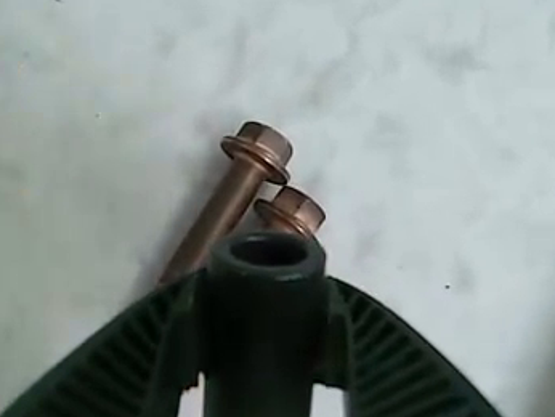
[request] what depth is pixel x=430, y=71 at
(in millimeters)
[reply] Pixel x=430, y=71 sits about 214 mm away.
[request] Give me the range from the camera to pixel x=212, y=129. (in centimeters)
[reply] I'd estimate 20.0 cm.
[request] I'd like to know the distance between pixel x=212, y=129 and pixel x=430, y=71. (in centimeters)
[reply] I'd say 6.8 cm.
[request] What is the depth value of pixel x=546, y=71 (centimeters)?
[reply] That's 22.1 cm.
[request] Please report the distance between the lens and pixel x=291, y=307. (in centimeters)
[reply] I'd say 12.2 cm.
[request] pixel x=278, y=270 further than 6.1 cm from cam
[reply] yes
